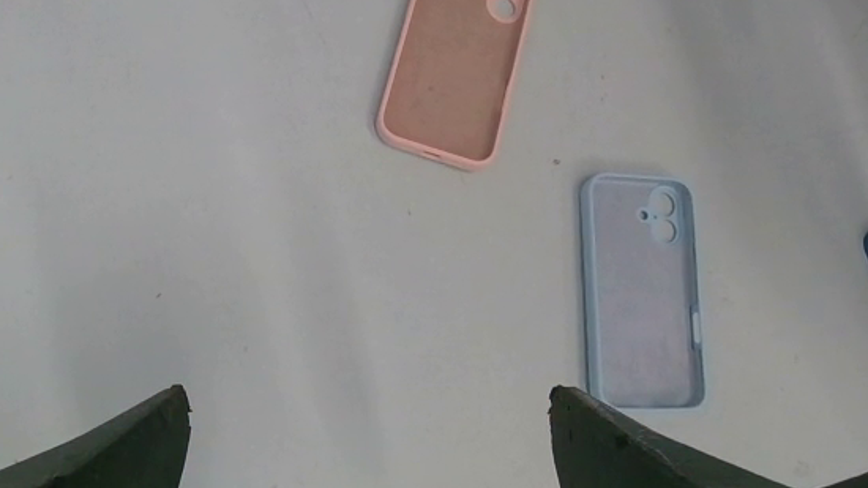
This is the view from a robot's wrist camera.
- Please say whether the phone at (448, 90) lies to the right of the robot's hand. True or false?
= true
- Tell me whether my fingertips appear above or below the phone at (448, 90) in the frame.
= below
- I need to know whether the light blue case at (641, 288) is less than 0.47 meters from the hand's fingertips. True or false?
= true
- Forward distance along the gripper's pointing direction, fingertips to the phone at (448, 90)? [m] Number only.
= 0.275
